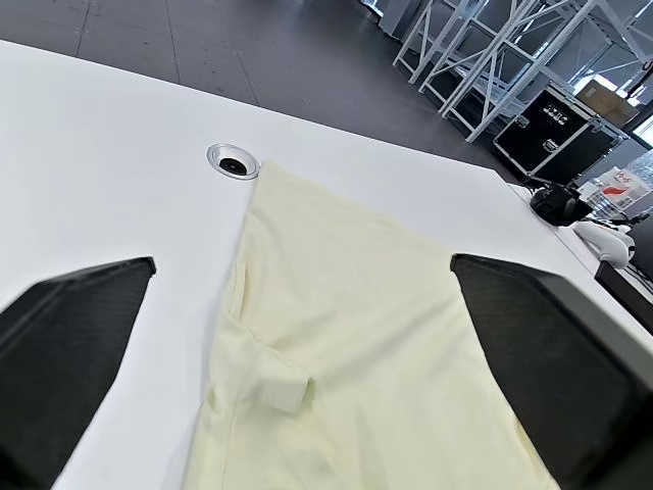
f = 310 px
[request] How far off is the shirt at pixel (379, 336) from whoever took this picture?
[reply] about 288 mm
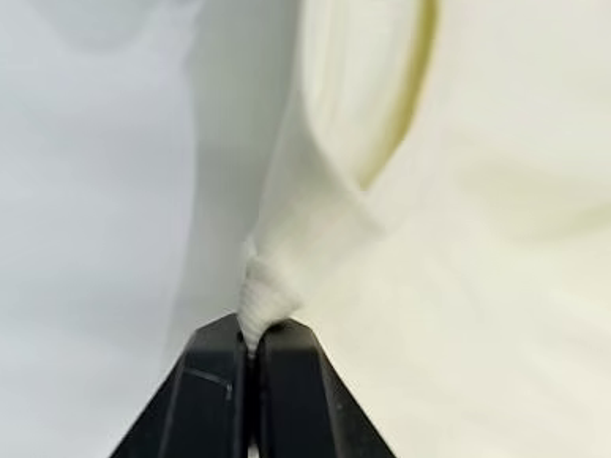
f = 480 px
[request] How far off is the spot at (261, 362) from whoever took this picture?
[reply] about 72 mm
